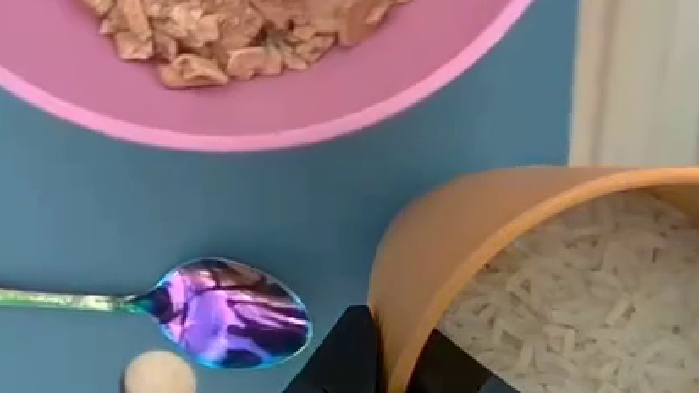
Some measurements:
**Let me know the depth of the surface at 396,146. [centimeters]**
18.3 centimeters

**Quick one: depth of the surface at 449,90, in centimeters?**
18.4 centimeters

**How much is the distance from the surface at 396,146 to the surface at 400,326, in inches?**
4.2 inches

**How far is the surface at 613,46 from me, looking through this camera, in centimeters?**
19.5 centimeters

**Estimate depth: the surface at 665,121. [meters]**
0.200 meters

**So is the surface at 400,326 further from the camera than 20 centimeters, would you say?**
no

